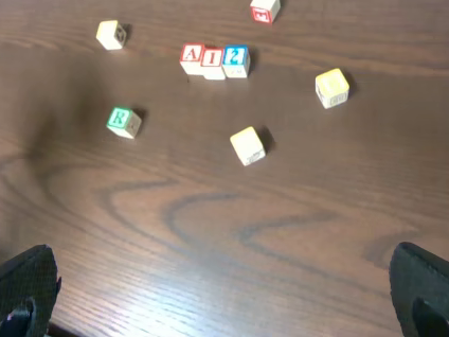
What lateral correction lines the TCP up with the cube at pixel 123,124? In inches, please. left by 5.0 inches
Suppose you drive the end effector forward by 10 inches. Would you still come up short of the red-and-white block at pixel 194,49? yes
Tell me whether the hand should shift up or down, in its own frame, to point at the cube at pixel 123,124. down
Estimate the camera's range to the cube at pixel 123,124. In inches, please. about 17.8 inches
